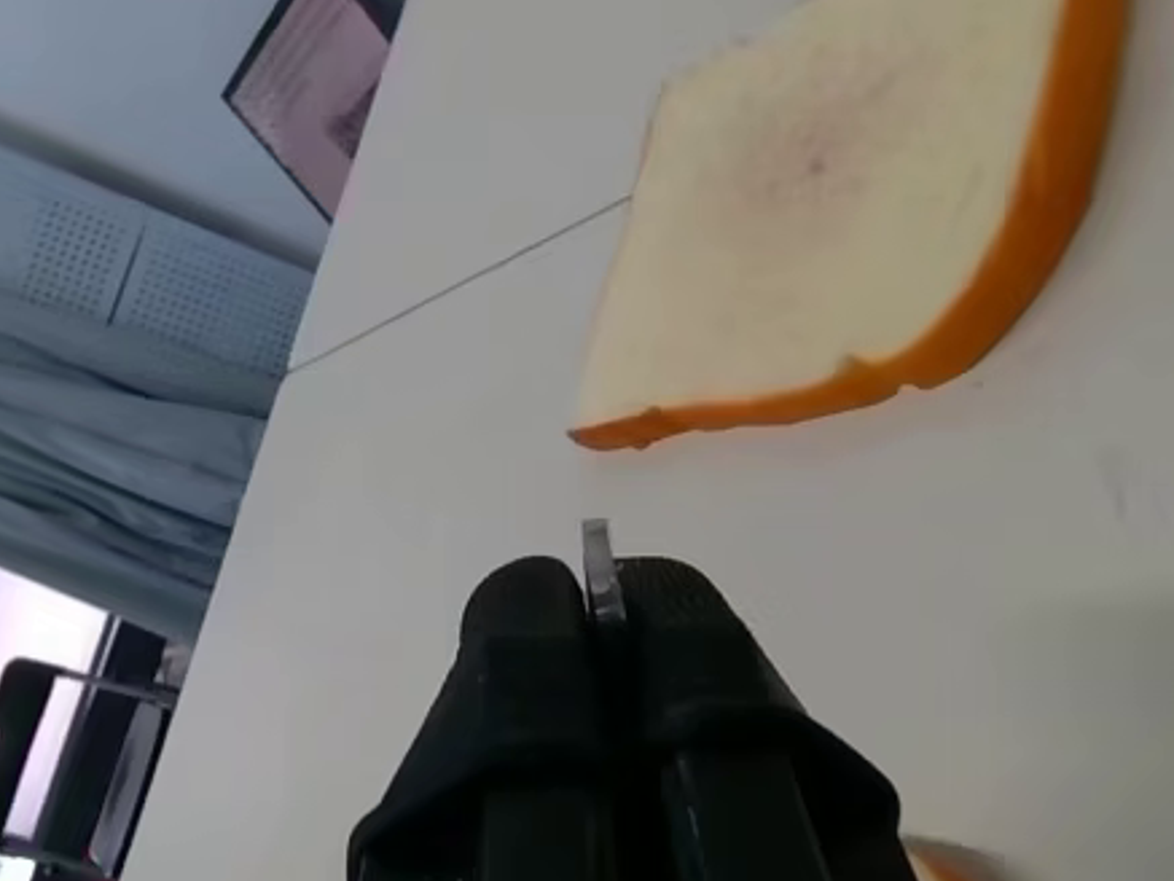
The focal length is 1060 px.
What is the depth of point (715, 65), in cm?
27.4
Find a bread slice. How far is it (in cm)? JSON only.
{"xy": [861, 192], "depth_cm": 20.4}
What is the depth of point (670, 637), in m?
0.077
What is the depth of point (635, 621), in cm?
8.2
